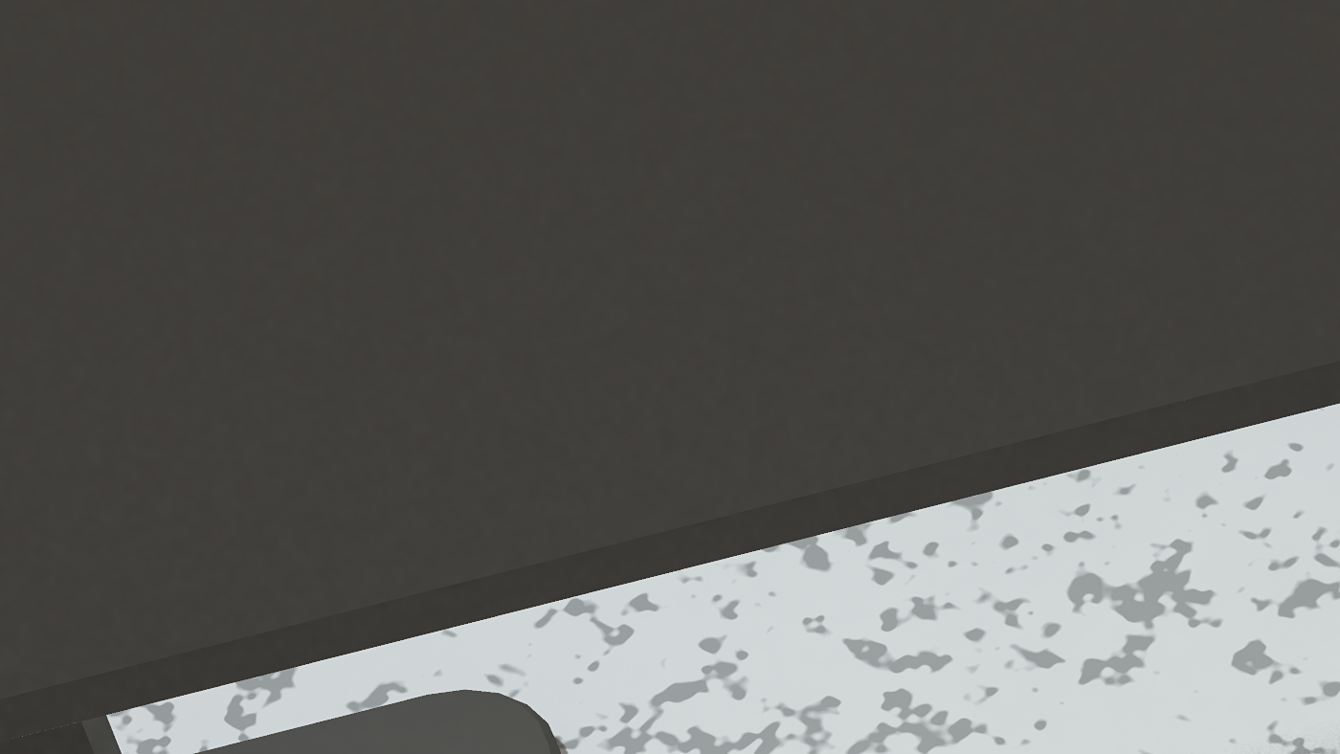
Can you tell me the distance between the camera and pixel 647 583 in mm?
966

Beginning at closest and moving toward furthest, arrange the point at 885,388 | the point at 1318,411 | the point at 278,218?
the point at 278,218, the point at 885,388, the point at 1318,411

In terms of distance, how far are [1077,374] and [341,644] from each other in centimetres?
14.6

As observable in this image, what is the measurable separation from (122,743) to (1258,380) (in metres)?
0.292

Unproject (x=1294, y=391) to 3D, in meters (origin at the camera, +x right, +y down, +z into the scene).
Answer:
(0.116, 0.003, 0.804)

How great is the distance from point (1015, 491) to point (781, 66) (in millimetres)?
251

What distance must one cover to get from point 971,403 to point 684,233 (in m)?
0.071

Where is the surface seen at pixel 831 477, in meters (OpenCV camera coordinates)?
(0.030, 0.019, 0.798)

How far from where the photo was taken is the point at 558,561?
2.627 feet

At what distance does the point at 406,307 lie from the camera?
29.74 inches

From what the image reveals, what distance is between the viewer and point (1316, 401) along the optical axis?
0.806m

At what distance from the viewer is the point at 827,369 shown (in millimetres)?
781

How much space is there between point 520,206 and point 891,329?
0.250 feet

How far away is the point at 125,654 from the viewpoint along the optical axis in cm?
79.7

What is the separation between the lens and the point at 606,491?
791mm

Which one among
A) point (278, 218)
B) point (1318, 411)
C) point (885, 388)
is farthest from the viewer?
point (1318, 411)

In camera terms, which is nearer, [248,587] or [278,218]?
[278,218]

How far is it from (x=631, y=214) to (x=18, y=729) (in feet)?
0.520

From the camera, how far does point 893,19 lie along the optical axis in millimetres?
733

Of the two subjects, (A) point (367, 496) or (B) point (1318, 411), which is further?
(B) point (1318, 411)

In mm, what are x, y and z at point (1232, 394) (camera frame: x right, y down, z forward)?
(105, 3, 802)

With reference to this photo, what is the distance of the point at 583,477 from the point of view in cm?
78.8
